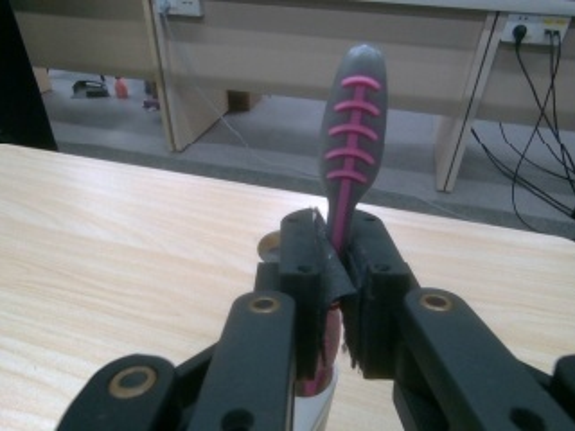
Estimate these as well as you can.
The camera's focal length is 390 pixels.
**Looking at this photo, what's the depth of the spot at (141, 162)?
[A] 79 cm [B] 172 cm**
B

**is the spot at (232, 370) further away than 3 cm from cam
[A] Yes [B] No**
A

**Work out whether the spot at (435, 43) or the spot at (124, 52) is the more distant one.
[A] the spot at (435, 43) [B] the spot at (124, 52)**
B

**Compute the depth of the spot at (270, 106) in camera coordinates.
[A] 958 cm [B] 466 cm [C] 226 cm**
C

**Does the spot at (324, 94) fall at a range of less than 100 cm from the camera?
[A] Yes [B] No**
B

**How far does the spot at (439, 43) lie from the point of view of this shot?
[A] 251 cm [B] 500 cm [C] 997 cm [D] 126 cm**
D

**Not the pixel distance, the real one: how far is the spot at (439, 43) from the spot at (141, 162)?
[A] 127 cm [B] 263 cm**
A

